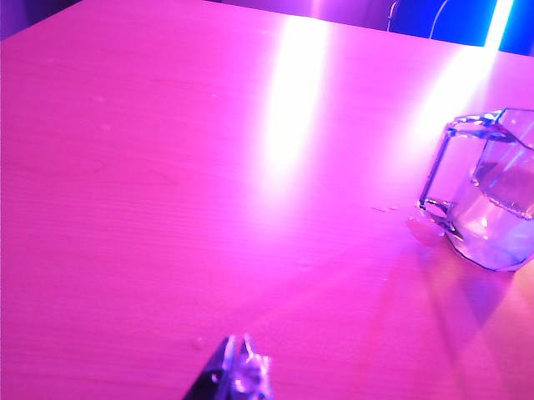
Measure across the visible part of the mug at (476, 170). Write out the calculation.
Physical size ~ 11.1 cm
Edges: (476, 115), (476, 262)
Size in the image = 262 - 115 = 147 px
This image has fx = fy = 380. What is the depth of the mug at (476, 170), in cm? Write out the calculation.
Depth = focal length * physical size / size in the image = 380 * 11.1 / 147 = 28.7 cm
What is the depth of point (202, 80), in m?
0.491
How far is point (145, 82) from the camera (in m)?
0.463
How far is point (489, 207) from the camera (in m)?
0.266
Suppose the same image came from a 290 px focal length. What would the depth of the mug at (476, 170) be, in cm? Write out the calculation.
Depth = focal length * physical size / size in the image = 290 * 11.1 / 147 = 21.9 cm
